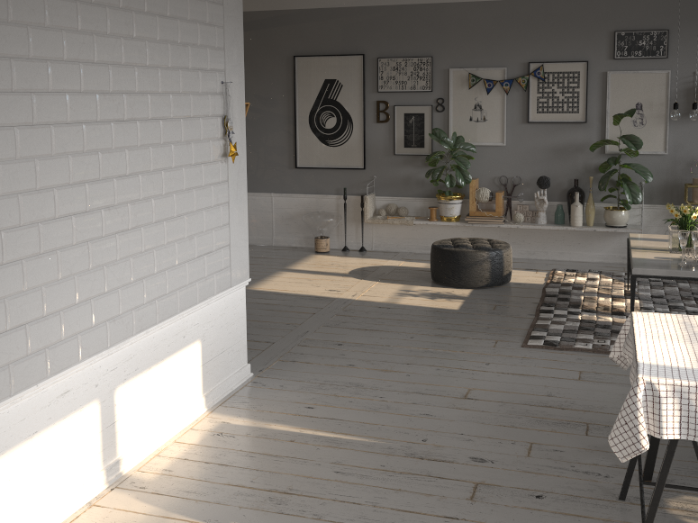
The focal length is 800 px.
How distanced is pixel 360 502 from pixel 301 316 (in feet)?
9.45

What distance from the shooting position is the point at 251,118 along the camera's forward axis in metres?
8.89

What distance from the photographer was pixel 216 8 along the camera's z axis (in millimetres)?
4131

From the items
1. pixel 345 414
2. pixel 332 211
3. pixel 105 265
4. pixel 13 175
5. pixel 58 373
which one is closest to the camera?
pixel 13 175

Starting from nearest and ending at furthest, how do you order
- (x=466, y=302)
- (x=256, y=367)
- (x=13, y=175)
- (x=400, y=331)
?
1. (x=13, y=175)
2. (x=256, y=367)
3. (x=400, y=331)
4. (x=466, y=302)

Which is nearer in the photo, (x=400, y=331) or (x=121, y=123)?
(x=121, y=123)

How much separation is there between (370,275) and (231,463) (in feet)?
12.8

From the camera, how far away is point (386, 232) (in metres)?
8.65

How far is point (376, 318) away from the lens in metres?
6.07

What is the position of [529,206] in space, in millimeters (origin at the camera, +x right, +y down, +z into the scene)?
(1831, -559, 8048)

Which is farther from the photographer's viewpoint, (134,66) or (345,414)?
(345,414)

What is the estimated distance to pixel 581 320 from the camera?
587 centimetres

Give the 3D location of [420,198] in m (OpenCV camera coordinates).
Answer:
(0.76, -0.67, 8.43)

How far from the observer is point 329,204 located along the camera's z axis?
8.80 meters

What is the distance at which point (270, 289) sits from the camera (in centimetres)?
701

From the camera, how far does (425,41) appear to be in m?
8.11

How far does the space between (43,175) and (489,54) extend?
5.86 metres

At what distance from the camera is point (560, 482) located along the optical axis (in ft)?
11.5

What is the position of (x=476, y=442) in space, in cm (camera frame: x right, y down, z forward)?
(62, 86, 391)

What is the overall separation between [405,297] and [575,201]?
7.39 ft

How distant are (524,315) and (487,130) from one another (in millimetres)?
2652

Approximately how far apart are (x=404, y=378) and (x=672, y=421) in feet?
7.92
